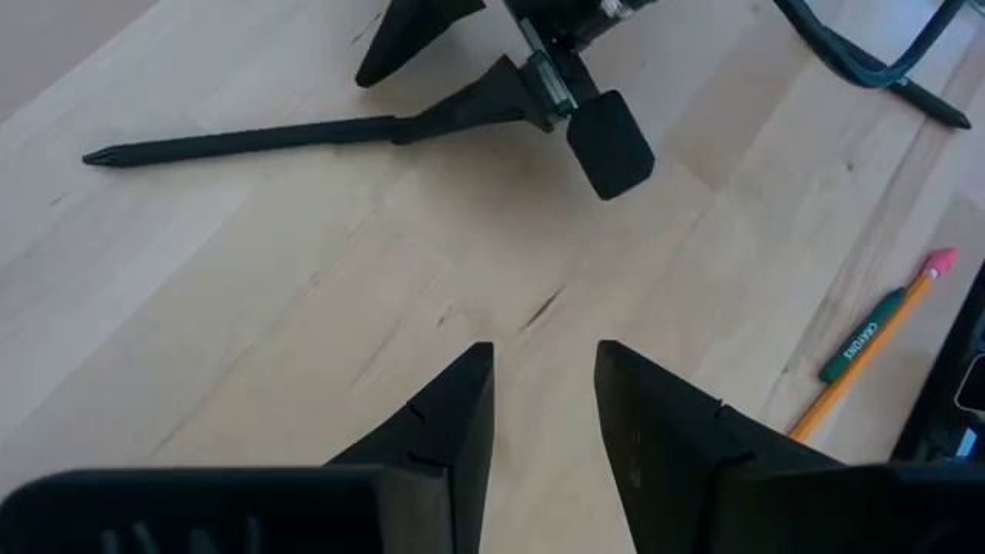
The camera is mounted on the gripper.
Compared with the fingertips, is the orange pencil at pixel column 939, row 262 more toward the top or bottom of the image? The orange pencil at pixel column 939, row 262 is nearer the top of the image than the fingertips.
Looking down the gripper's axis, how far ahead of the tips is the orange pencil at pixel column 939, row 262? Looking down the gripper's axis, the fingertips are behind the orange pencil at pixel column 939, row 262 by 21.6 cm.
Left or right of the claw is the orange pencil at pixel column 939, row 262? To grasp the orange pencil at pixel column 939, row 262, the jaws have to slide right.
